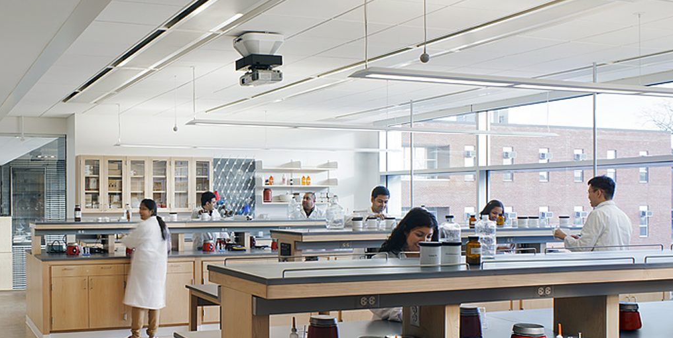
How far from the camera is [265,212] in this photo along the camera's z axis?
12.5 metres

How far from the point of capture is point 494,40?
21.2 ft

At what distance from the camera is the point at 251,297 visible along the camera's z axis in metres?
2.71

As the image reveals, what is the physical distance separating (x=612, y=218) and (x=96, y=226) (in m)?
5.06

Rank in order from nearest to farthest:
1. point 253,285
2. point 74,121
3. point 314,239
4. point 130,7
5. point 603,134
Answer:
point 253,285 < point 130,7 < point 314,239 < point 603,134 < point 74,121

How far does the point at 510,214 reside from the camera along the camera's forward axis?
1032 cm

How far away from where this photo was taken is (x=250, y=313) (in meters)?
2.72

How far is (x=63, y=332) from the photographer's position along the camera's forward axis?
7617 mm

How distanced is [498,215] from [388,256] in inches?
206

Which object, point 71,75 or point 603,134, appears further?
point 603,134

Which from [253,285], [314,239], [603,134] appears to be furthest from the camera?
[603,134]

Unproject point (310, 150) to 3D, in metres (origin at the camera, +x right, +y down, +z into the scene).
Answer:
(-0.42, -0.29, 12.57)

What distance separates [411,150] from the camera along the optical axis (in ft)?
38.7

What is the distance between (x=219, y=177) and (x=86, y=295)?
4.50 metres

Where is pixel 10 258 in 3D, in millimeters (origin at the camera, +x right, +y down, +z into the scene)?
(-5218, 1436, 12258)

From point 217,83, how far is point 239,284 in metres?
5.93

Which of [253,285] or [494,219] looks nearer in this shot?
[253,285]

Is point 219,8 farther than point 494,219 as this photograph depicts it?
No

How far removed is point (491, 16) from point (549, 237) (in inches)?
136

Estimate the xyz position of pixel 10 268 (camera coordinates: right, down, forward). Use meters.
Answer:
(-5.19, 1.58, 12.19)

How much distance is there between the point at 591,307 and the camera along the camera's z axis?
3.52 meters

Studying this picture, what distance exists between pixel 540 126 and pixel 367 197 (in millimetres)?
4074

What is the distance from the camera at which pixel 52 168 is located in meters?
11.5
